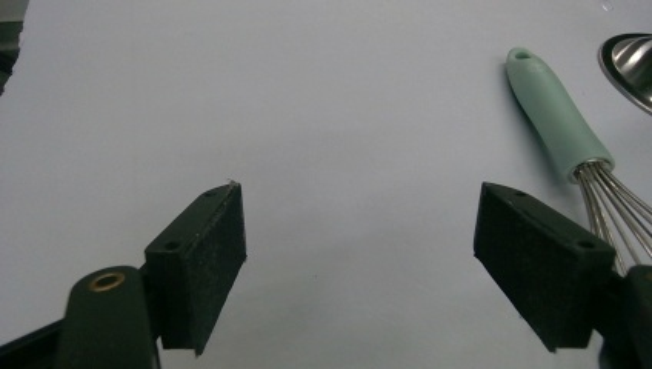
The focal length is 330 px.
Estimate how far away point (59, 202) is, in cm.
15.2
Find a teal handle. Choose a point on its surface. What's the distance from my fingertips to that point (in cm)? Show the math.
Where the fingertips would meet: at (356, 203), depth ~ 11.2 cm
Teal handle: at (574, 145), depth ~ 17.3 cm
Forward = object depth - fingertip depth = 17.3 - 11.2 = 6.1 cm
Right of the fingertips ~ 12.0 cm
Down from the fingertips ~ -2.7 cm
Total distance = sqrt(forward**2 + right**2 + down**2) = sqrt(6.1**2 + 12.0**2 + (-2.7)**2) = 13.7 cm
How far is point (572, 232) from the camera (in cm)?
7.0
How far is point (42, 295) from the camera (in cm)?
12.8
